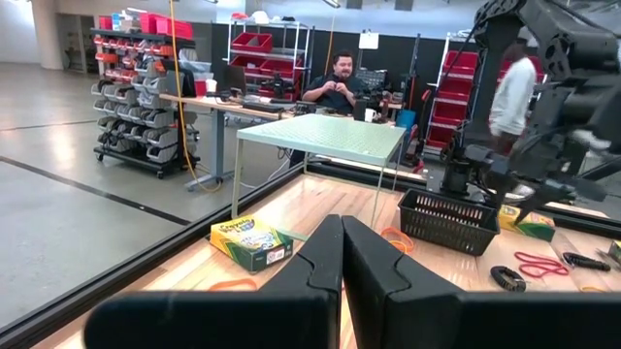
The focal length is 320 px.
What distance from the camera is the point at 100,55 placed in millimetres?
2885

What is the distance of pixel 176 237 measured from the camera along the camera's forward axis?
16.77 inches

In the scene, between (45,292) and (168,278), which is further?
(45,292)

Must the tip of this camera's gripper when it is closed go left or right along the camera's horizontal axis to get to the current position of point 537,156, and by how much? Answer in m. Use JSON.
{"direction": "right", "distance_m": 0.284}

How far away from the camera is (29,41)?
16.250ft

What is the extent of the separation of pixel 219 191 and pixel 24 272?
1.392 m

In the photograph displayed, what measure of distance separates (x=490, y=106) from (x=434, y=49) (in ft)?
12.693

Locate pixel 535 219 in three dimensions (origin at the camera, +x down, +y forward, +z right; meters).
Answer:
(0.082, 0.604, 0.431)

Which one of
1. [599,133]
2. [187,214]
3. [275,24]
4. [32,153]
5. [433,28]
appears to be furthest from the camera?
[275,24]

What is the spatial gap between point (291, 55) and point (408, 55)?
173.4 centimetres

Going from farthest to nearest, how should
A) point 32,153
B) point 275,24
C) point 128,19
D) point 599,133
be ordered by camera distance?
1. point 275,24
2. point 32,153
3. point 128,19
4. point 599,133

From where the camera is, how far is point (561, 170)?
16.91 inches

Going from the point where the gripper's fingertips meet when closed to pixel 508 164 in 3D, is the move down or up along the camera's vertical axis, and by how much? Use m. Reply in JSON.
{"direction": "up", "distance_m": 0.038}

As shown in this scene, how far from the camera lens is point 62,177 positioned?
2.617 metres

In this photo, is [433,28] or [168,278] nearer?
[168,278]

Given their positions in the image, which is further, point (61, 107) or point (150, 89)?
point (61, 107)

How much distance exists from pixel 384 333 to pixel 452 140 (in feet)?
2.322

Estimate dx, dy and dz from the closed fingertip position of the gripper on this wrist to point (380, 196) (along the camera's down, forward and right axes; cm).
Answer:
(2.4, 60.4, 14.3)

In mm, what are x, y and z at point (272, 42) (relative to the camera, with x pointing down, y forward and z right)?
(-2097, 4852, -634)

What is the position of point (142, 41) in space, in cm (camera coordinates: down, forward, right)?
(-116.2, 265.4, -145.7)

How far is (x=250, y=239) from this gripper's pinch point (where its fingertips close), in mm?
335

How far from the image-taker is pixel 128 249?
178.7 cm

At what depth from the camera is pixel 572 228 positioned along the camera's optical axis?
0.647 m

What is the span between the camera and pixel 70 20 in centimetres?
509.2

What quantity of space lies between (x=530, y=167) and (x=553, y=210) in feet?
1.210

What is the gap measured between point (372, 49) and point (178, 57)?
2.691m

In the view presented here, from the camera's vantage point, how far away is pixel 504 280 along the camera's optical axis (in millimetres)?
429
